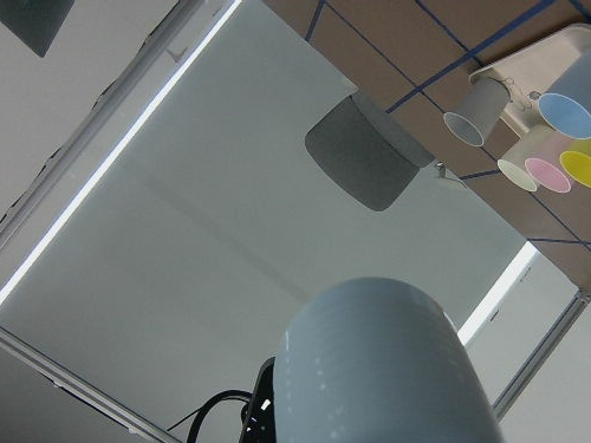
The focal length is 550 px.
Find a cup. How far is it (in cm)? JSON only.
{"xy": [473, 118], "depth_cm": 82.5}
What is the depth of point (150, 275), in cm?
230.8
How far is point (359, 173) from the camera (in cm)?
212.7
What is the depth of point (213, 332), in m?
2.377
